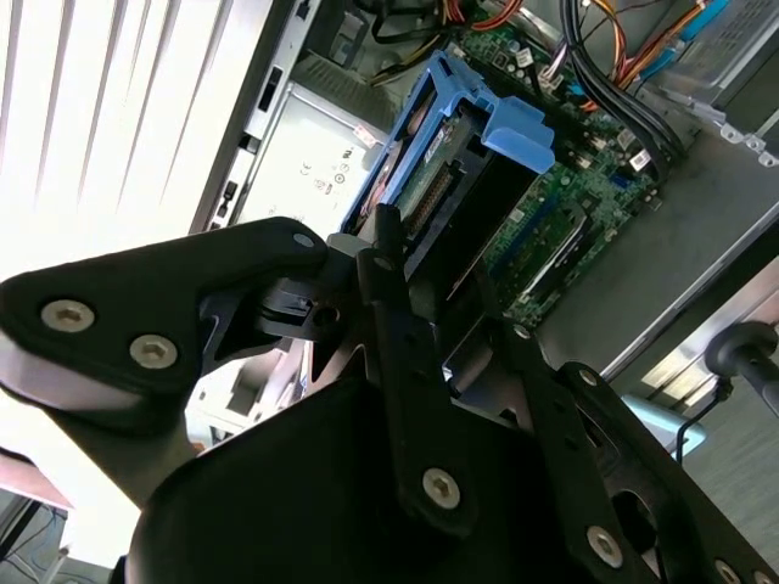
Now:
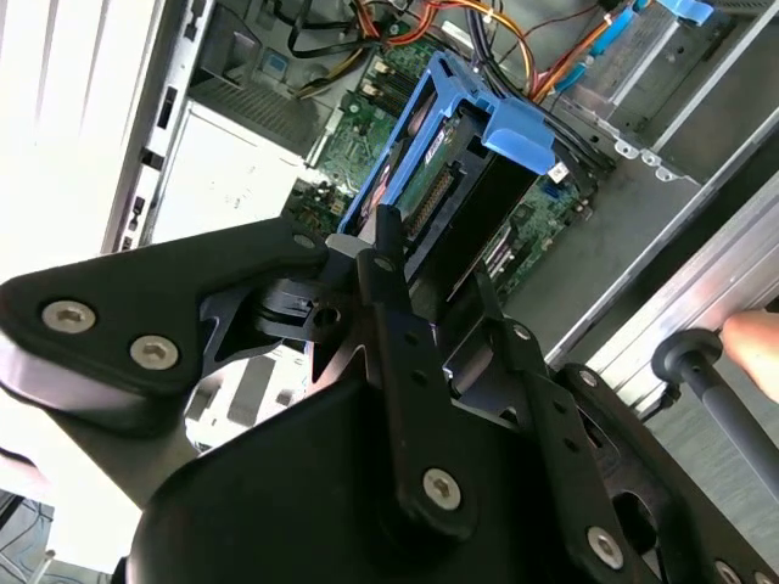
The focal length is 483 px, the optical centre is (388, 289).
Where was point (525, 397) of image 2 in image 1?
on the gripper
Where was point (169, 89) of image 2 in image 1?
[274, 70]
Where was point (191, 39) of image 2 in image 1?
[303, 18]
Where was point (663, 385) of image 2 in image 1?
[714, 378]
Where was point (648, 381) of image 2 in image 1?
[699, 375]
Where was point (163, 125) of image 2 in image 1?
[264, 108]
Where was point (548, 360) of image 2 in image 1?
[625, 352]
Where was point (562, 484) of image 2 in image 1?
on the gripper
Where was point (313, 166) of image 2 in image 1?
hidden
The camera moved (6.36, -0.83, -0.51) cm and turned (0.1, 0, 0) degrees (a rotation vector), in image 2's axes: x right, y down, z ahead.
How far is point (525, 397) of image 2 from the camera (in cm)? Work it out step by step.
Match in image 1: it moves with the camera, so can't triangulate
Depth by eye: about 9.5 cm
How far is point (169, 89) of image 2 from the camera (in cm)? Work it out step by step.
Match in image 1: (274, 70)
Lens distortion: small
With the camera's turn undone = (274, 70) rotated by (-0.1, 0, 0) degrees = (274, 71)
Shift in x = 274 - 169 = 105 px
Pixels from centre = 274 - 388 = -114 px
Depth = (focal length * move right - pixels from centre * move ahead) / shift = (483 * 6.36 - (-114) * (-0.51)) / 105 = (3071.88 - 58.14) / 105 = 3013.74 / 105 = 28.7 cm
